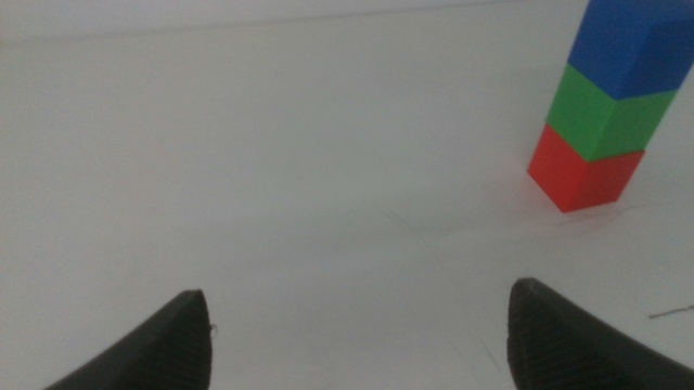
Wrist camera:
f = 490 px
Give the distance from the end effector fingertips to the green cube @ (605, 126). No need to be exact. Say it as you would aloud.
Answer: Two hundred fifty-five millimetres.
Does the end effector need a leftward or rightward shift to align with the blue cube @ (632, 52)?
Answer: Right.
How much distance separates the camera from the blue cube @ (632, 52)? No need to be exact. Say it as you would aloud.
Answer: Two hundred seventy-six millimetres.
